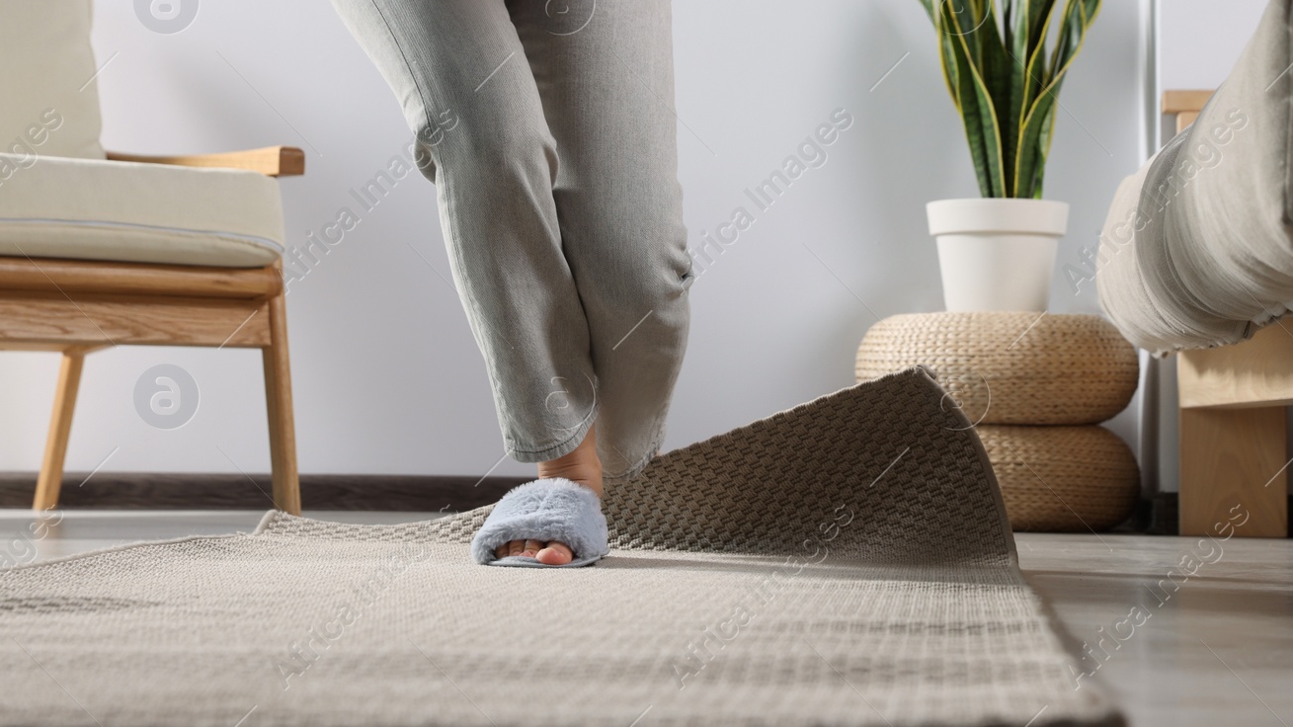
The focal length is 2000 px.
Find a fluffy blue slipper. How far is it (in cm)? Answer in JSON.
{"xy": [543, 522], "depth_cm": 193.7}
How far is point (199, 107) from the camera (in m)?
3.277
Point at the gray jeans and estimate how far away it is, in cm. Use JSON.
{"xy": [530, 144], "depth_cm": 195.6}
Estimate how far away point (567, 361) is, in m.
1.993
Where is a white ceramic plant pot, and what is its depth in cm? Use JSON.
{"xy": [997, 252], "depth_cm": 297.0}
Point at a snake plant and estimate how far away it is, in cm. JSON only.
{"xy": [1005, 34], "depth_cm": 309.7}
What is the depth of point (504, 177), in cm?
193.8
